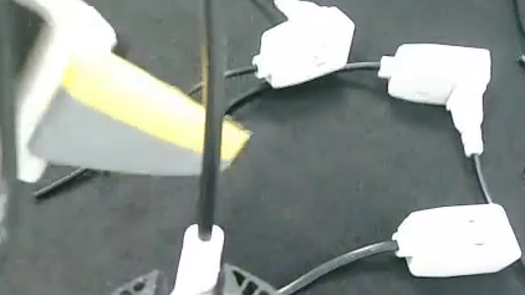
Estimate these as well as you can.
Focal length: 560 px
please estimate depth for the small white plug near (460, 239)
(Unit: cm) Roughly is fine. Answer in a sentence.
The small white plug near (460, 239) has a depth from the camera of 26 centimeters.
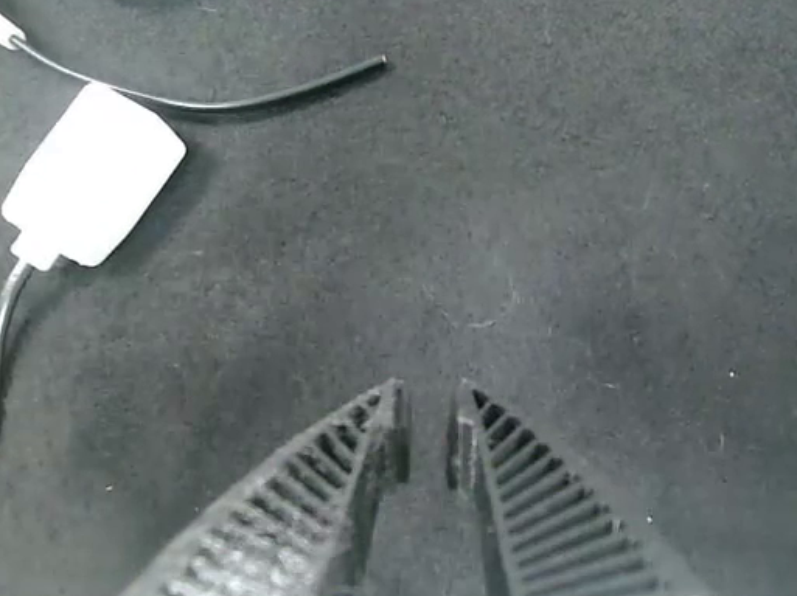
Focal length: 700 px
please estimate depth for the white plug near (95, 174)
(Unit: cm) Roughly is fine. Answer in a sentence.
The white plug near (95, 174) has a depth from the camera of 20 centimeters.
